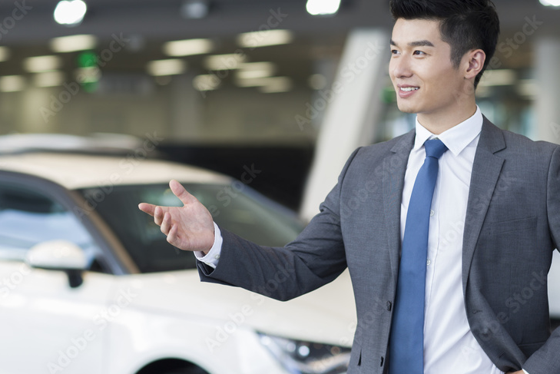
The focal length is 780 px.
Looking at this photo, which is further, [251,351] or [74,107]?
[74,107]

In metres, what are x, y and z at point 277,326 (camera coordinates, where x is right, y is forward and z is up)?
(-0.01, 3.03, -0.55)

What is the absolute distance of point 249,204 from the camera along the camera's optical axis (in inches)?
162

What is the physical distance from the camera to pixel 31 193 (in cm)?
374

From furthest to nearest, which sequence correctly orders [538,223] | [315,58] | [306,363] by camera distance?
[315,58] > [306,363] > [538,223]

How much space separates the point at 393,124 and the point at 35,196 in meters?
17.8

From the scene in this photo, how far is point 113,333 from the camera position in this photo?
326cm

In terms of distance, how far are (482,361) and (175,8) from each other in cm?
728

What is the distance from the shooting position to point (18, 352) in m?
3.46

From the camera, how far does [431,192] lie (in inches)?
66.2

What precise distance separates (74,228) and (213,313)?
0.87 meters

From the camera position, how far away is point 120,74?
904 inches

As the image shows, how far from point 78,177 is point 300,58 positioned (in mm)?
16552

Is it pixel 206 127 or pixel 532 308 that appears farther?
pixel 206 127

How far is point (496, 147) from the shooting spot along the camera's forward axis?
1686 mm

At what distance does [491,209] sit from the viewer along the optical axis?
1.61 metres

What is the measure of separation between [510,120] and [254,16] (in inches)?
761

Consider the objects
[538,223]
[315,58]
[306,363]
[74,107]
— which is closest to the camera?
[538,223]

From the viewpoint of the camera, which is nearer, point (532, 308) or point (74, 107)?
point (532, 308)

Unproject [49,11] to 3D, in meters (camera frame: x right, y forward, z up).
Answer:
(-2.53, 8.67, 1.93)

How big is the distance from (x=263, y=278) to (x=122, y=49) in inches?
663

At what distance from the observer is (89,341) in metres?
3.31

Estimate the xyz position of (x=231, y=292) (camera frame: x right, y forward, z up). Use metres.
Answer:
(-0.20, 3.24, -0.44)
